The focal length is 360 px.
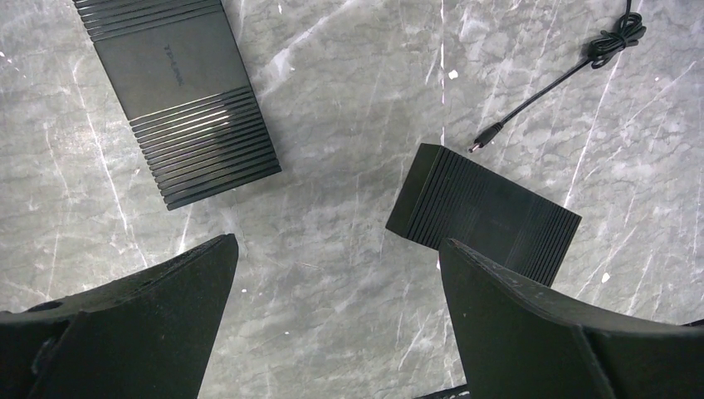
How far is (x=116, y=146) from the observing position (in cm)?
20.5

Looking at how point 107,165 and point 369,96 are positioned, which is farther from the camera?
point 369,96

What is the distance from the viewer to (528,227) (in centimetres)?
26.3

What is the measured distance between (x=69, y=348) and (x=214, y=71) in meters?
0.16

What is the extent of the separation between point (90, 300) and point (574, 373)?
9.9cm

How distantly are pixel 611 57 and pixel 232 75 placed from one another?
28.9 cm

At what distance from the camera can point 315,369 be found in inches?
10.43

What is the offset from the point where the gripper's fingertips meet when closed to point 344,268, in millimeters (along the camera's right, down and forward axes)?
(1, 31, 108)

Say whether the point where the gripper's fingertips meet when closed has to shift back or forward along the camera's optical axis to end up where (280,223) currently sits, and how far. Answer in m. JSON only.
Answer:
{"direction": "forward", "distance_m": 0.090}

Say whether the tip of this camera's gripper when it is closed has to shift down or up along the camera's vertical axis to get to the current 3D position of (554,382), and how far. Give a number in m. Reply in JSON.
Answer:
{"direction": "down", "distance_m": 0.016}

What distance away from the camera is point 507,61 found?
266mm

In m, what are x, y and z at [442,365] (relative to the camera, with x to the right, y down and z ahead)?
(0.076, 0.136, 0.297)

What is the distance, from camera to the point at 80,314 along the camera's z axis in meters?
0.07

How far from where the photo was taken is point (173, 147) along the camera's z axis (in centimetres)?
18.9

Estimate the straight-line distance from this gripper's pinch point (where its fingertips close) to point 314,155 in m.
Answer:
0.10

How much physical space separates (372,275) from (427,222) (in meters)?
0.06

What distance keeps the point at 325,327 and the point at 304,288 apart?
0.04 meters

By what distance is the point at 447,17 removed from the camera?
0.25m

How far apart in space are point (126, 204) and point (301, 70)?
134 millimetres

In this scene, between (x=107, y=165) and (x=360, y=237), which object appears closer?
(x=107, y=165)

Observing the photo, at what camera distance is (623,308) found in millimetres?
347

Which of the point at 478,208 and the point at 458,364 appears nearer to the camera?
the point at 478,208

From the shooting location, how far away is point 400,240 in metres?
0.27

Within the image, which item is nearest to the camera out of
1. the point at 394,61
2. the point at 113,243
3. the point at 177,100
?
the point at 177,100

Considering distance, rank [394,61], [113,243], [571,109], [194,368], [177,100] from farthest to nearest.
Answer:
[571,109] → [394,61] → [113,243] → [177,100] → [194,368]

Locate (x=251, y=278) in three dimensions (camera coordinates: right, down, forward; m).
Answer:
(-0.067, 0.052, 0.240)

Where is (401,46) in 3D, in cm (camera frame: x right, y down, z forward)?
(3.4, -10.5, 24.2)
